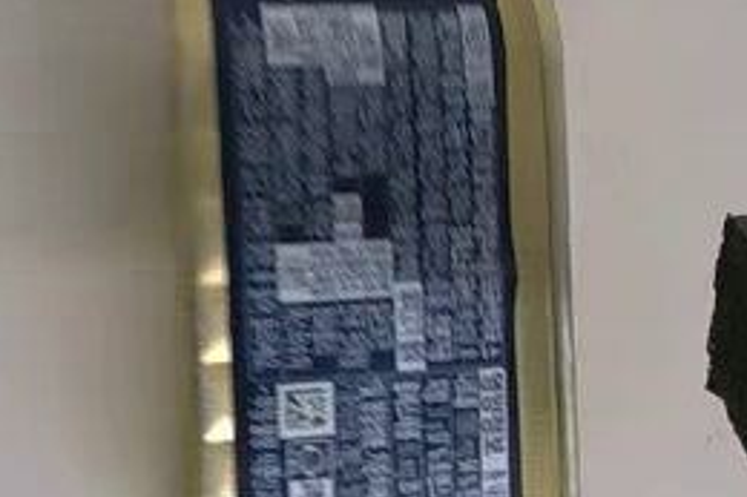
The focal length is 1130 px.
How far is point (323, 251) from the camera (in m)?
0.138
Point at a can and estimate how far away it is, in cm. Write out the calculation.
Location: (363, 314)
Edge pixels: (185, 313), (567, 298)
Span in pixels = sqrt((567 - 185)**2 + (313 - 298)**2) = 382 px
True span ~ 4.8 cm
Distance from the camera = focal length * true span / span in pixels = 1130 * 4.8 / 382 = 14.2 cm
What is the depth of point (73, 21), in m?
0.180
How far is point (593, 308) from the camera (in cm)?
21.2
